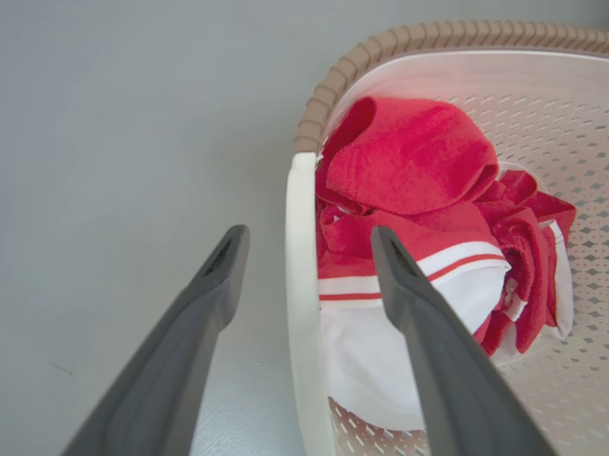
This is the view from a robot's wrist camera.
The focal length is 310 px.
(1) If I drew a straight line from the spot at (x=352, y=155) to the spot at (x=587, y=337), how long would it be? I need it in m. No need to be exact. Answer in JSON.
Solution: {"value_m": 0.24}
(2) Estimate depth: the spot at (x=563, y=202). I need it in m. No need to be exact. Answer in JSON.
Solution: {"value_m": 0.25}
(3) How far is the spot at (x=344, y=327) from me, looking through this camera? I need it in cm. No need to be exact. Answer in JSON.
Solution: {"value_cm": 15}
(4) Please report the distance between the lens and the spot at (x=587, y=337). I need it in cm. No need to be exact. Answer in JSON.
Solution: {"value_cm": 23}
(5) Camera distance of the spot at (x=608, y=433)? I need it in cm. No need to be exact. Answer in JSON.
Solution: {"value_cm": 16}
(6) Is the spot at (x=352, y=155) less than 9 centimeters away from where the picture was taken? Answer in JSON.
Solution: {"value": false}
